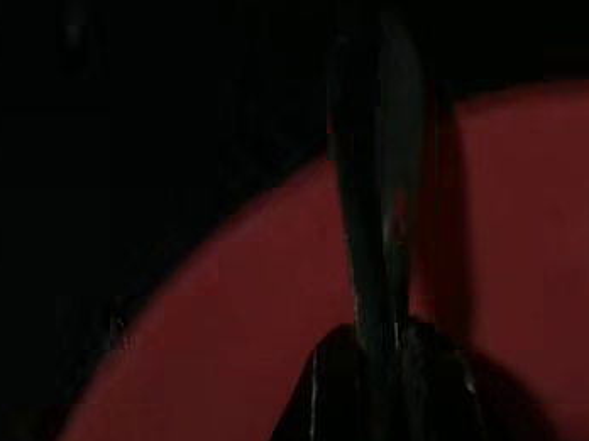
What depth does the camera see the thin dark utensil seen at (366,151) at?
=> 113 mm
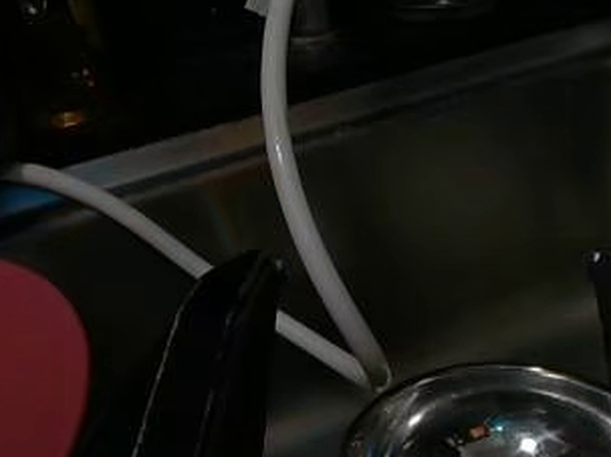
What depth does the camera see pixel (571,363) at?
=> 497 mm
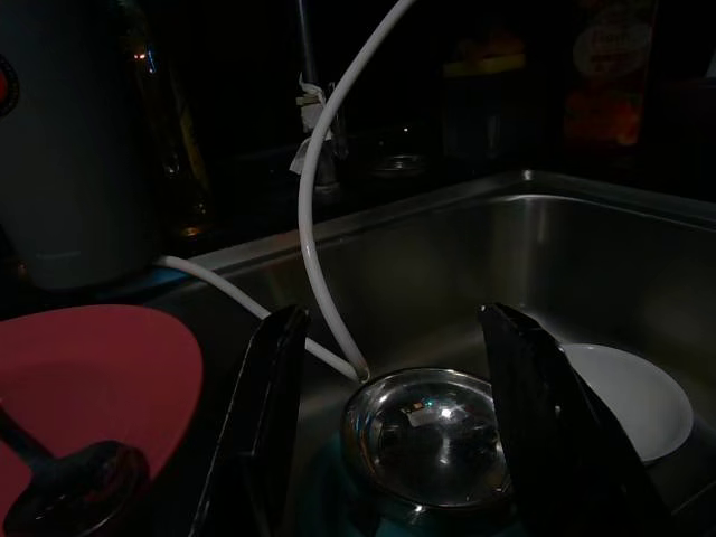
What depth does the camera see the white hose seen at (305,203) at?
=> 336 mm
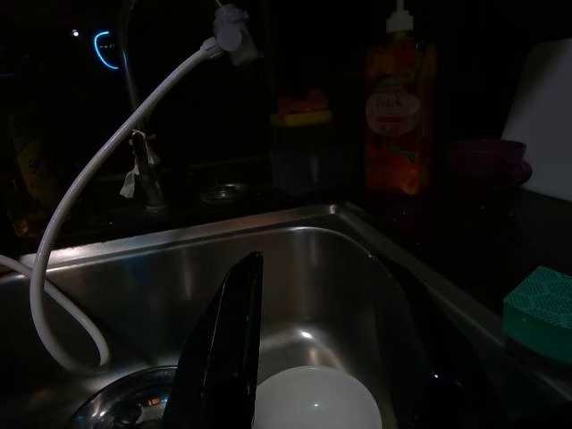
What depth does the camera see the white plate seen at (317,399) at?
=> 400 mm
